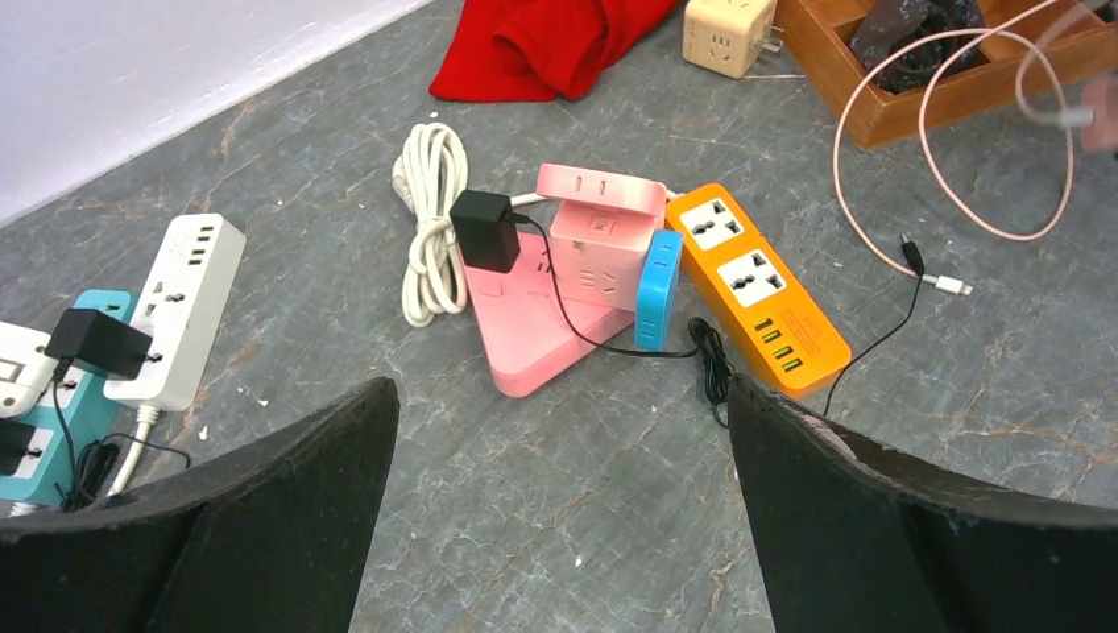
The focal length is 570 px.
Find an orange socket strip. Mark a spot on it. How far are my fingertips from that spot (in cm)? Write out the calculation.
Where the fingertips would meet: pixel (560, 389), depth ≈ 14.9 cm
Orange socket strip: pixel (794, 348), depth ≈ 35.0 cm
Forward = object depth - fingertip depth = 35.0 - 14.9 = 20.1 cm
Right of the fingertips ≈ 14.1 cm
Down from the fingertips ≈ 0.0 cm
Total distance = √(forward² + right² + down²) = √(20.1² + 14.1² + 0.0²) = 24.6 cm
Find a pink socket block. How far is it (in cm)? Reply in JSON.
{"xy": [607, 223], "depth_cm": 32.7}
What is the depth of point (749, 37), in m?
0.45
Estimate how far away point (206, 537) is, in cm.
7.0
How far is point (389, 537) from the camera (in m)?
0.36
